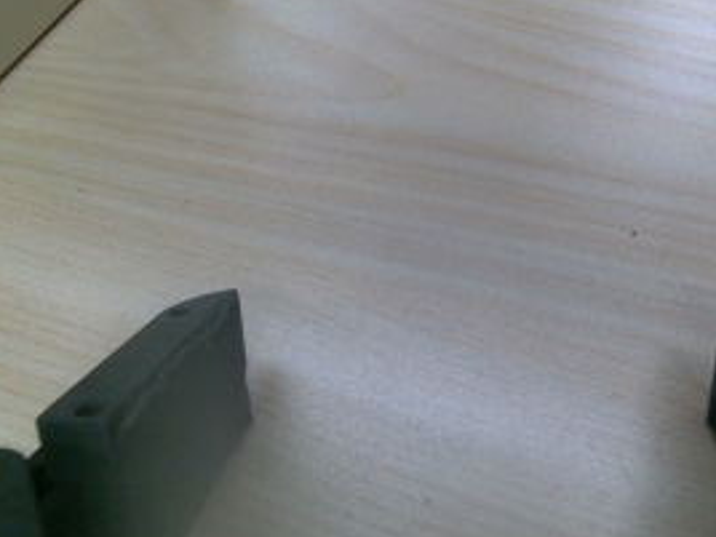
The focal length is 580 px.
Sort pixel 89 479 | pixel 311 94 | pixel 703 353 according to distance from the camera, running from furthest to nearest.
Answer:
pixel 311 94 → pixel 703 353 → pixel 89 479

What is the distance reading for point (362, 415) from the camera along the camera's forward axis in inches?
5.00

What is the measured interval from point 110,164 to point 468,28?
0.118 m

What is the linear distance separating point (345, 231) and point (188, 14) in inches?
4.31

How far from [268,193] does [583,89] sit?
0.097 metres

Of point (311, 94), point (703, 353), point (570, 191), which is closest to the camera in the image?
point (703, 353)

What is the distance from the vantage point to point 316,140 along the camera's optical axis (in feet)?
0.561

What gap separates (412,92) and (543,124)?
4.1 cm

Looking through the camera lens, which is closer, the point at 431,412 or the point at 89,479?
the point at 89,479

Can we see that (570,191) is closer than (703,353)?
No

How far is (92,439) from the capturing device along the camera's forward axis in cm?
6.5

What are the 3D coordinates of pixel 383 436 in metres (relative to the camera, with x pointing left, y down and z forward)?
(-0.006, 0.036, 0.124)

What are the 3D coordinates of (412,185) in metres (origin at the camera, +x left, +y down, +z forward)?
(-0.015, -0.022, 0.158)

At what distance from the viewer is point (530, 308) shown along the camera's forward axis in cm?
13.4

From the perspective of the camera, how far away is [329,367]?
134 mm

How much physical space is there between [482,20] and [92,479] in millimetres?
176

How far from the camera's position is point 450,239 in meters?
0.147

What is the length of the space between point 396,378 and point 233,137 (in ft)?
0.293

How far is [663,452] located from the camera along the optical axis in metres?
0.114

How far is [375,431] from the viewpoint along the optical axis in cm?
12.5

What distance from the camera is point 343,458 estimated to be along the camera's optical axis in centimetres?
12.3

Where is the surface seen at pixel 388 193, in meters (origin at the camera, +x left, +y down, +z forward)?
(-0.009, -0.020, 0.158)

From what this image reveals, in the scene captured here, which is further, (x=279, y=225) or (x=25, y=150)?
(x=25, y=150)
